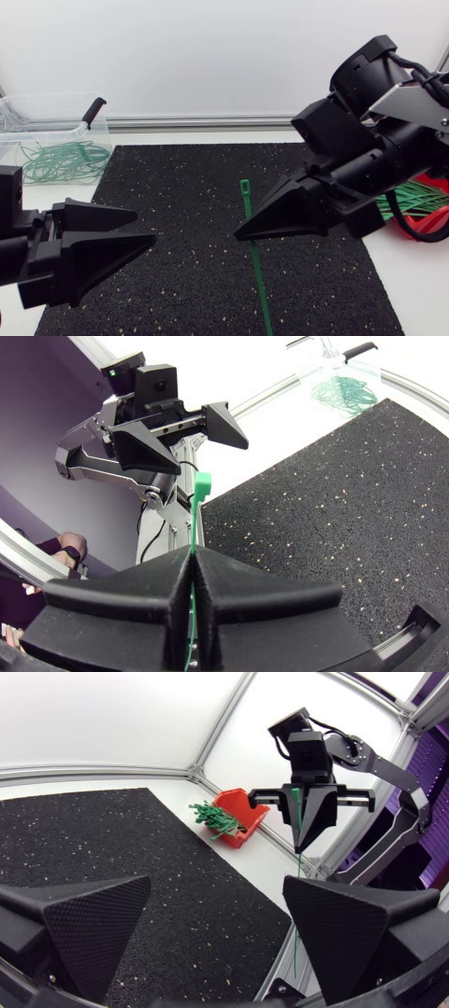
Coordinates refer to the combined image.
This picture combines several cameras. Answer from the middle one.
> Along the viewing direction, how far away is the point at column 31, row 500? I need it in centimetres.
97.3 cm
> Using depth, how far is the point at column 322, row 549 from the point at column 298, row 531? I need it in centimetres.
5.5 cm
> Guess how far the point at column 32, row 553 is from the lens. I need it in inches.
5.3 in
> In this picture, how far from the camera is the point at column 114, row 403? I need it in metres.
0.251 m
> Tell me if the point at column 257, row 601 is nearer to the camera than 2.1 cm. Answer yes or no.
No
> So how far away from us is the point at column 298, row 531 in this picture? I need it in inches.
13.6 in
